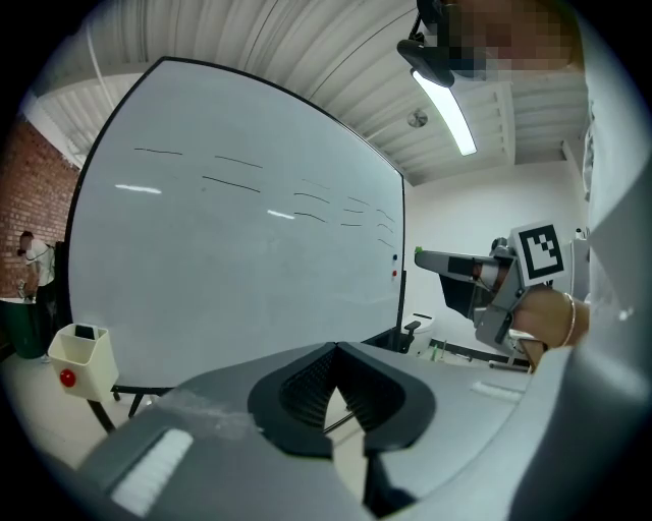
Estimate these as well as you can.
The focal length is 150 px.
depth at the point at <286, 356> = 77 mm
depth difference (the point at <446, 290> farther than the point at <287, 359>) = 131 mm
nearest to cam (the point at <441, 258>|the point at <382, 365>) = the point at <382, 365>
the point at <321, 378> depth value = 80 mm
